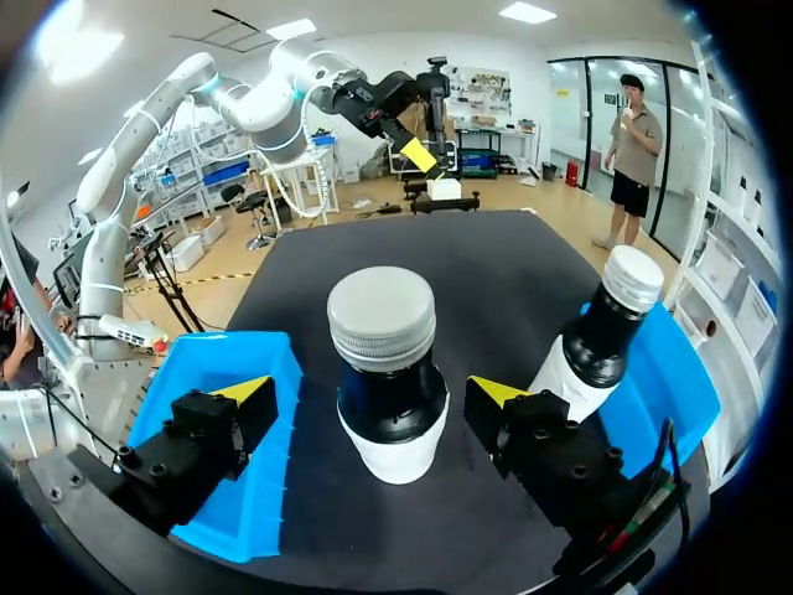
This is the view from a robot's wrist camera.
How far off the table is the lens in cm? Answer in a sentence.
The camera is at 25.3 centimeters.

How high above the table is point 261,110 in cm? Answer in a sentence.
It's 30.6 centimeters up.

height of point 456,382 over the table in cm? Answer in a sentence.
Its height is 0.0 centimeters.

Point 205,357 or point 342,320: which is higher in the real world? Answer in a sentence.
It's point 342,320.

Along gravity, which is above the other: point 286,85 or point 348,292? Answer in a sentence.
Point 286,85 is higher.

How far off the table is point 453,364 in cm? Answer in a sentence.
It's 0.0 centimeters up.

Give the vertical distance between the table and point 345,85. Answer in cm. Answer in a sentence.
Its height is 31.3 centimeters.

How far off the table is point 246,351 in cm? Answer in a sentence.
It's 5.0 centimeters up.

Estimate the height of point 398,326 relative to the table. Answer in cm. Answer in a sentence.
Its height is 19.4 centimeters.

